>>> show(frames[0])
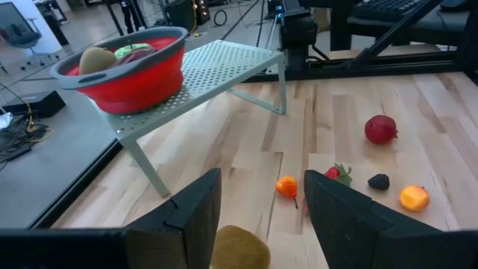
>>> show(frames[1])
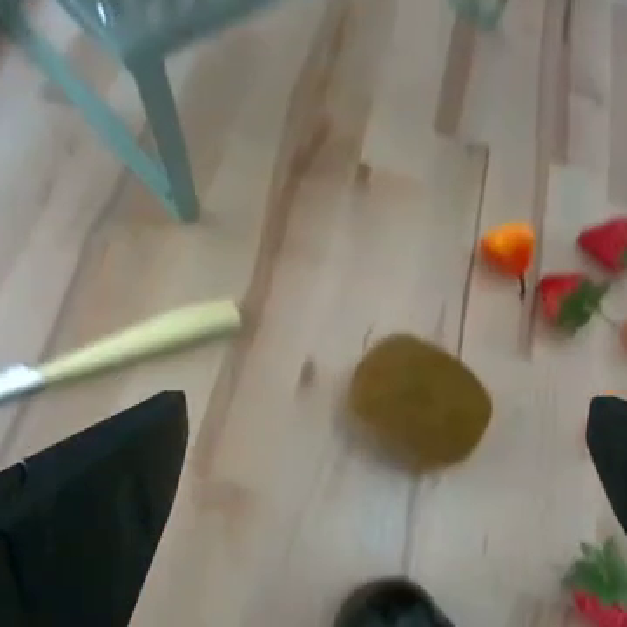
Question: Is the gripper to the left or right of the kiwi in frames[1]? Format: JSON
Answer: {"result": "left"}

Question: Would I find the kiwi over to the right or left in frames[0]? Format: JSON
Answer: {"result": "left"}

